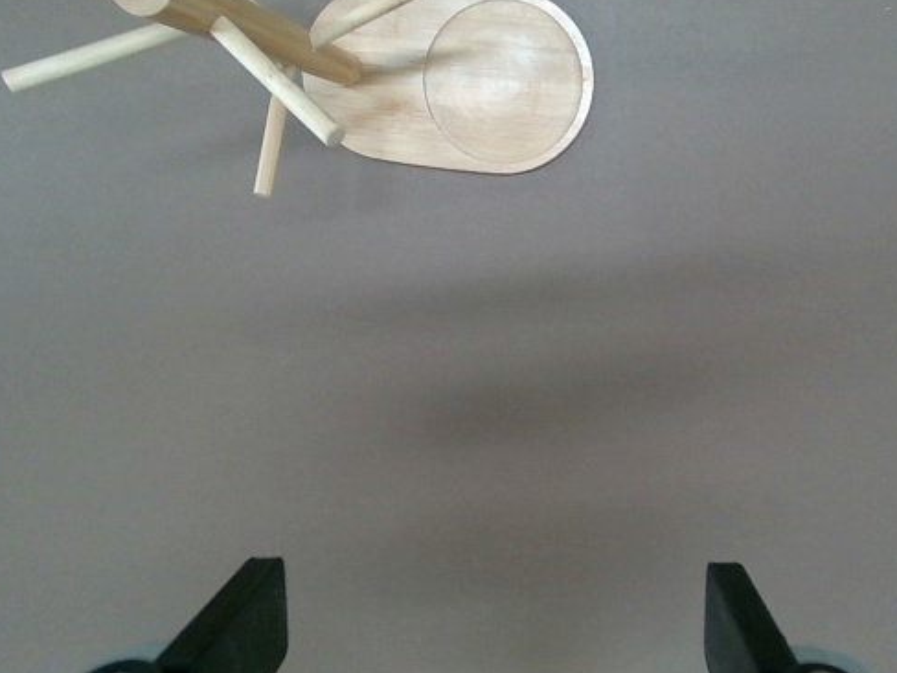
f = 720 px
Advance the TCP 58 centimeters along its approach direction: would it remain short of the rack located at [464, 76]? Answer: no
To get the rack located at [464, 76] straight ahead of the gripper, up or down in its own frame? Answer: Go up.
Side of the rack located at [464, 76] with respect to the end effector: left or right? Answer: That's left.
